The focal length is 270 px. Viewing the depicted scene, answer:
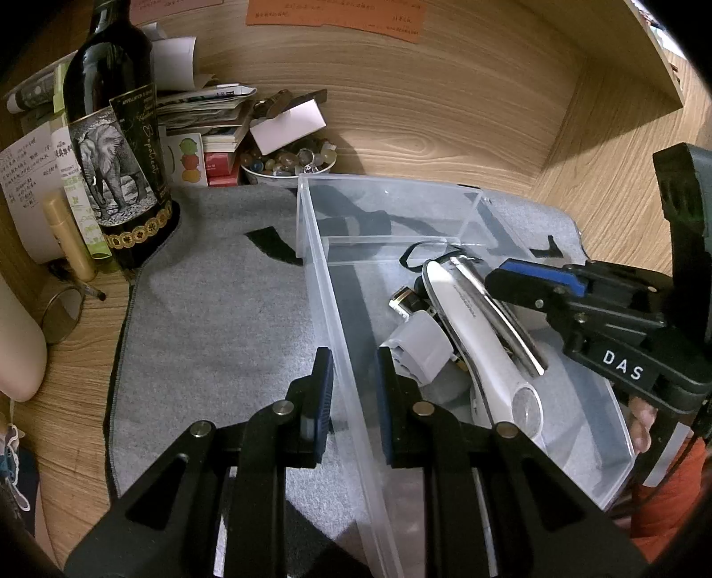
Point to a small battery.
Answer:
(403, 300)

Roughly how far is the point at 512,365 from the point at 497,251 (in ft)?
0.333

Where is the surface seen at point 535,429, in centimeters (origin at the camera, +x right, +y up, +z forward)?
(11.0, -8.7, 12.5)

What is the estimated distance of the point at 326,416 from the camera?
8.2 centimetres

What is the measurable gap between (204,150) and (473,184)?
1.360 feet

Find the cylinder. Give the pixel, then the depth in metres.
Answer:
(494, 307), 0.166 metres

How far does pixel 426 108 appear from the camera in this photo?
0.310 meters

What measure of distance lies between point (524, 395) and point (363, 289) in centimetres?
14.4

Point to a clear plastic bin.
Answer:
[321, 285]

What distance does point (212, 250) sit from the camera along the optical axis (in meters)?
0.211

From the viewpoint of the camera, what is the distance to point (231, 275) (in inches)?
7.93

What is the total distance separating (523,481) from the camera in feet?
0.144

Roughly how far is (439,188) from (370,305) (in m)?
0.110

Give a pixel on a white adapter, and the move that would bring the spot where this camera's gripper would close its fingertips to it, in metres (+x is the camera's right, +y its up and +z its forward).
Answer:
(418, 347), offset (0.036, 0.001, 0.019)

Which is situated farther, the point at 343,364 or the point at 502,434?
the point at 343,364

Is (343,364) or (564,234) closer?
(343,364)

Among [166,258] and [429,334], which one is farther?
[166,258]

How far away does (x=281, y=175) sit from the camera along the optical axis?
24.7 centimetres

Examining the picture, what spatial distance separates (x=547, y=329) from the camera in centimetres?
22.7

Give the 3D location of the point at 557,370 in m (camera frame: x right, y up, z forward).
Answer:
(0.188, -0.077, 0.196)

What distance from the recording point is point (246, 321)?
0.593 feet

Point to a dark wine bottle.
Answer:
(111, 147)
